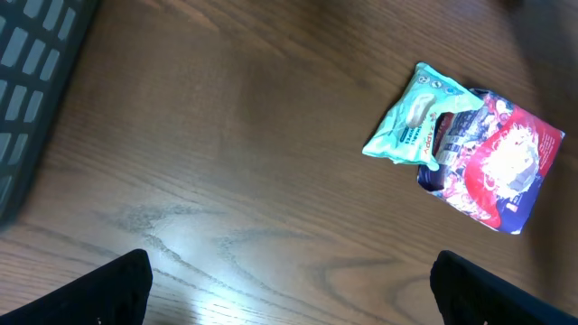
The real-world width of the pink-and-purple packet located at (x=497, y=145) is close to 13 cm.
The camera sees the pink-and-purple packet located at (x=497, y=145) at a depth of 31 cm.
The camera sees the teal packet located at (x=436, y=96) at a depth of 32 cm.
